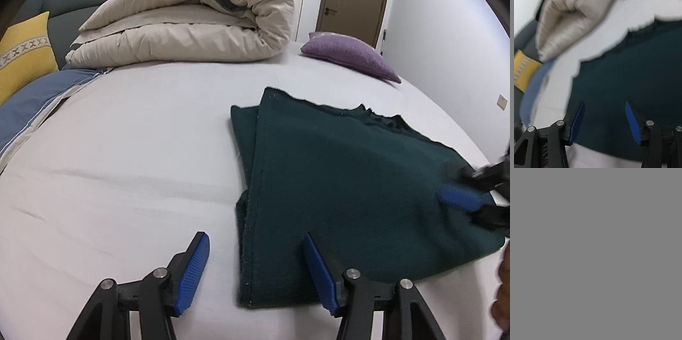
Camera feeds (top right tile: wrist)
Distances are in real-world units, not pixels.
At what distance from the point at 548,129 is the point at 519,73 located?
4.454 ft

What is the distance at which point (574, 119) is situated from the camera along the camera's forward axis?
0.296ft

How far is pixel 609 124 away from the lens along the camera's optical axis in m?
0.174

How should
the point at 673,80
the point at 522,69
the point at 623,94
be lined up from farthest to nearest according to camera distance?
the point at 522,69 → the point at 623,94 → the point at 673,80

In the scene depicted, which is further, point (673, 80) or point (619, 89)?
point (619, 89)

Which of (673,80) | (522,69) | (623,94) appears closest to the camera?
(673,80)

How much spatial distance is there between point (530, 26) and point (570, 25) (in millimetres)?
1305

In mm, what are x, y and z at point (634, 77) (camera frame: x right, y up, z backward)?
(68, 11, -186)

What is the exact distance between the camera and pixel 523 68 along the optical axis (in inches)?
42.21

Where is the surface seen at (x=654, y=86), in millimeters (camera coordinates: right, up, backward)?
(90, -6, -147)

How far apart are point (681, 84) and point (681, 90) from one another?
0.010 meters

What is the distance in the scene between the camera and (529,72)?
1.119 metres

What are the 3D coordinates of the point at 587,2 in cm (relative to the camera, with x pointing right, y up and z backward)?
(-5.9, 38.7, -37.4)

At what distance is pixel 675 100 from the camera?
0.112m

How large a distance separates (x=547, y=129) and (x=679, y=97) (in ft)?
0.529

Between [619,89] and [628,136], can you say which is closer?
[628,136]

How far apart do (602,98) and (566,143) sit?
15.6 centimetres

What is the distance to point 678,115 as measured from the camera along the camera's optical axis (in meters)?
0.100

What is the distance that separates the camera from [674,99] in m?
0.114

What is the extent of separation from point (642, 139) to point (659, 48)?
0.182m

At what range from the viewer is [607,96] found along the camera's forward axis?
21.1cm

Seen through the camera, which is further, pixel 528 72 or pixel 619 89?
pixel 528 72

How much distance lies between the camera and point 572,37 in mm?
570
